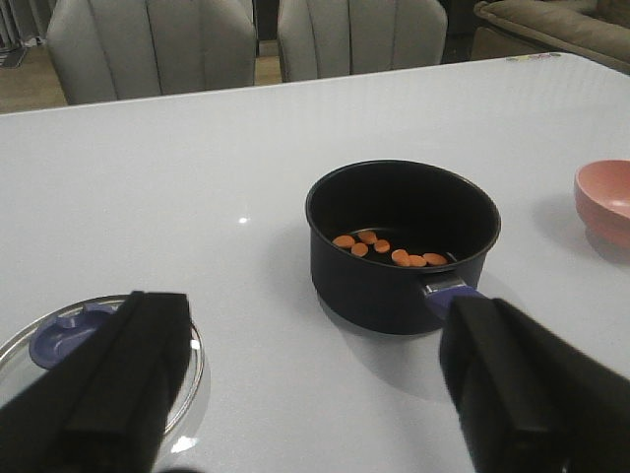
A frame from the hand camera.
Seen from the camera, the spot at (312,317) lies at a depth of forty-three centimetres.
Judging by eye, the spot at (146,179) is sixty-two centimetres from the camera.
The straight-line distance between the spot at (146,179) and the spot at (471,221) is forty centimetres.
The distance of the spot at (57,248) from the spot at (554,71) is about ninety-four centimetres.
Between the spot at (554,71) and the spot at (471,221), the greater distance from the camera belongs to the spot at (554,71).
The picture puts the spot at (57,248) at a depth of fifty-one centimetres.
